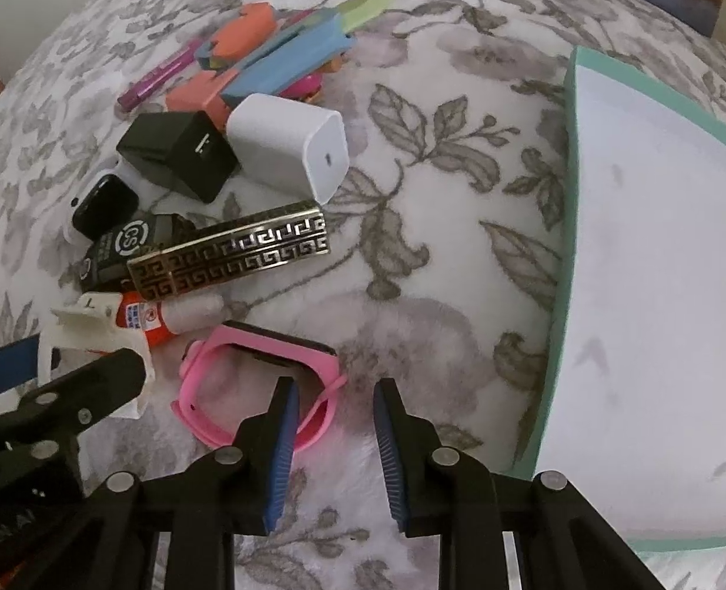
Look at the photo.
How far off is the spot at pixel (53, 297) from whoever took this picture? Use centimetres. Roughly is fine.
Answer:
Around 16cm.
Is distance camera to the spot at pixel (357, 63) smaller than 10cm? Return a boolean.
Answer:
False
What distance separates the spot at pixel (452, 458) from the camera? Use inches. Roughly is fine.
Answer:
Around 3in.
